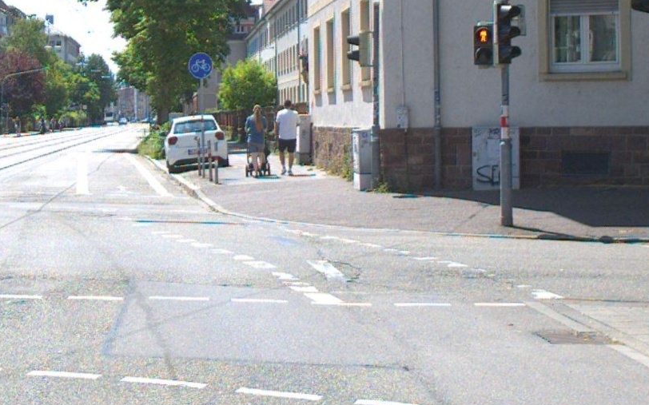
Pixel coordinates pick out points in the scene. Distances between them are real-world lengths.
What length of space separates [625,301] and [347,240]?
547cm

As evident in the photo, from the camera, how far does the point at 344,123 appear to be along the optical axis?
29.0m

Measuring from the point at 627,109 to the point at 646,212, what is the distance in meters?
3.69

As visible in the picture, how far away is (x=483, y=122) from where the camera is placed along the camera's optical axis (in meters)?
23.3

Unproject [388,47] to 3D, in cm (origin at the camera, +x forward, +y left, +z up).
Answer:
(2346, -114, 267)

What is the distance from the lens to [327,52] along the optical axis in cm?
3151

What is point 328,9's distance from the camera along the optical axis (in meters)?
31.1

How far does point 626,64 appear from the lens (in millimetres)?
22550

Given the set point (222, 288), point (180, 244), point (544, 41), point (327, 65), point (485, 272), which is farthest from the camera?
point (327, 65)

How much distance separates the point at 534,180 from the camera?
75.8ft

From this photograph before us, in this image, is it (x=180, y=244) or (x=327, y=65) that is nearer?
(x=180, y=244)

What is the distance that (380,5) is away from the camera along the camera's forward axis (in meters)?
23.6

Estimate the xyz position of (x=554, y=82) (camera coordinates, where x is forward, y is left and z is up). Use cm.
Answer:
(2288, -395, 200)

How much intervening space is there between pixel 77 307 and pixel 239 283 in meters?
2.21

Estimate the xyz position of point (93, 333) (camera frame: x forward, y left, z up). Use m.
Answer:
(9.19, 1.65, -0.90)

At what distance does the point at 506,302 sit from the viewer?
11.4 metres

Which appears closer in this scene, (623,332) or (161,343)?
(161,343)

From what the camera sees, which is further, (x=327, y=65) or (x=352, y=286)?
(x=327, y=65)

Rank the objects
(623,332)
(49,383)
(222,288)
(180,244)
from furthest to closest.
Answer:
(180,244) → (222,288) → (623,332) → (49,383)

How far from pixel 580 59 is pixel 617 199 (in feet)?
10.2

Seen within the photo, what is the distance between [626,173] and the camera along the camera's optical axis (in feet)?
74.3

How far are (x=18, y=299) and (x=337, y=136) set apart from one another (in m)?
19.5

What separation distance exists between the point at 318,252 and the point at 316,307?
162 inches
